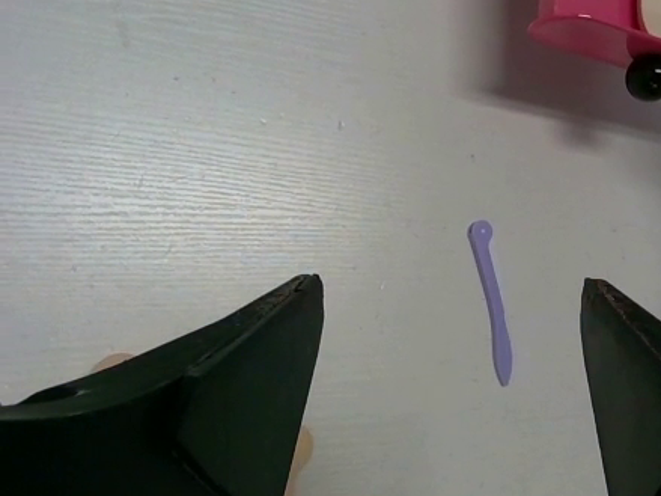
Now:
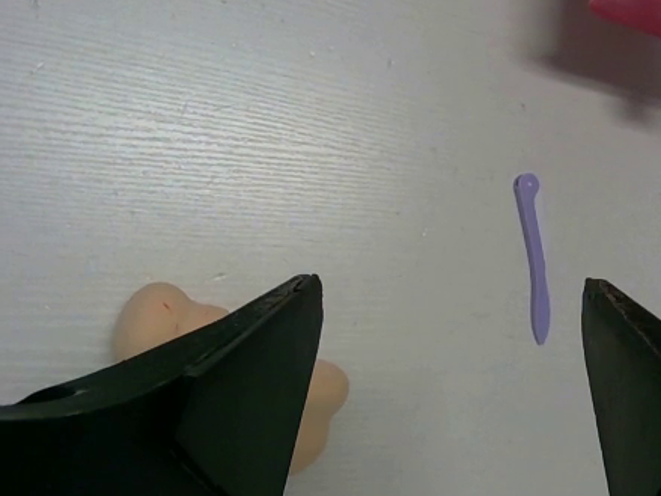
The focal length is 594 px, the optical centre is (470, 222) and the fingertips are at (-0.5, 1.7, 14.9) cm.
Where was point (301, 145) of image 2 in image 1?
[257, 209]
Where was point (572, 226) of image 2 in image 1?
[528, 268]
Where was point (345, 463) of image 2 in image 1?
out of view
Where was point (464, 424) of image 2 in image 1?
[435, 470]
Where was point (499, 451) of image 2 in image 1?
[471, 495]
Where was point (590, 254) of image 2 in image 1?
[547, 293]
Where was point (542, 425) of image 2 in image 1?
[513, 466]
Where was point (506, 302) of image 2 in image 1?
[468, 347]
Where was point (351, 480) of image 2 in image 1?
out of view
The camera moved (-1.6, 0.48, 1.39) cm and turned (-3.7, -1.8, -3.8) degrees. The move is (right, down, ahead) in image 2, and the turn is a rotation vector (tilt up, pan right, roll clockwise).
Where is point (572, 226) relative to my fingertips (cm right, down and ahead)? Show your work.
In image 1: (528, 268)
Lens distortion: small
With the camera's turn undone = (528, 268) rotated by (3.7, 1.8, 3.8) degrees = (545, 234)
Shift in x = 545 − 572 = -27 px
Pixels from centre = 545 − 470 = 75 px
Depth = (focal length × move right − pixels from centre × move ahead) ÷ shift = (594 × (-1.6) − 75 × 1.39) ÷ (-27) = (-950.4 − 104.25) ÷ (-27) = -1054.65 ÷ (-27) = 39.1 cm
Right of the camera = (x − centre x) × depth ÷ focal length = (572 − 470) × 39.1 ÷ 594 = 6.7 cm
Down from the camera = (y − centre y) × depth ÷ focal length = (226 − 222) × 39.1 ÷ 594 = 0.3 cm
Offset = (right, down, depth) − fingertips = (6.7, 0.3, 39.1) − (-0.5, 1.7, 14.9) = (7.2, -1.4, 24.2) cm
Between the fingers? no
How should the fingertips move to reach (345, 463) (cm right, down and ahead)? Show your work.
In image 1: out of view, so can't triangulate
Depth by eye ≈ 30.8 cm
Right of the camera = (x − centre x) × depth ÷ focal length = (345 − 470) × 30.8 ÷ 594 = -6.5 cm
Down from the camera = (y − centre y) × depth ÷ focal length = (463 − 222) × 30.8 ÷ 594 = 12.5 cm
Offset = (right, down, depth) − fingertips = (-6.5, 12.5, 30.8) − (-0.5, 1.7, 14.9) = (-6.0, 10.8, 15.9) cm
Between the fingers? no
